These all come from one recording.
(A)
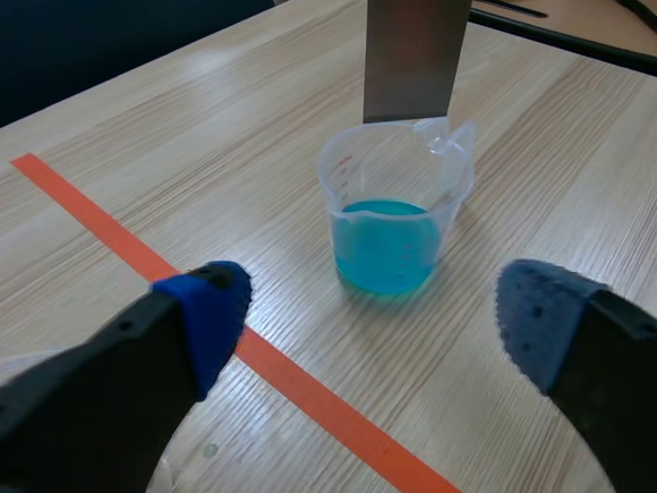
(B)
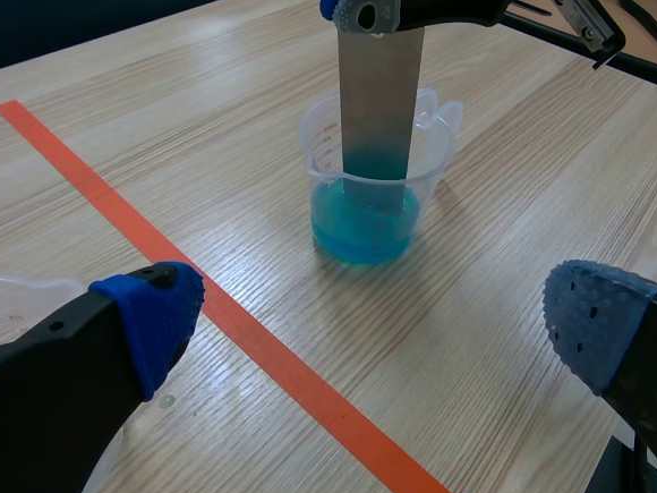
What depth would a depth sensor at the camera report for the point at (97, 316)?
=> ~7.8 centimetres
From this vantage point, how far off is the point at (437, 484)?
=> ~21.8 centimetres
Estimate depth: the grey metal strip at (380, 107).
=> ~23.8 centimetres
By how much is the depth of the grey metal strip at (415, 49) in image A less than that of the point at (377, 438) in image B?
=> 3.4 centimetres
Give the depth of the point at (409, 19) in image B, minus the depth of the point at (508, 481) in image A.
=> -3.6 centimetres
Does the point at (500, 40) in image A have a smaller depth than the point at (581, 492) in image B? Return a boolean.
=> false
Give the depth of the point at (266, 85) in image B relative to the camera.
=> ~46.0 centimetres
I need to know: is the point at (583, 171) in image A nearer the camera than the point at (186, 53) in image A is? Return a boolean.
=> true
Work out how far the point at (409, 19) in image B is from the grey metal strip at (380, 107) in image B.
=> ~5.3 centimetres
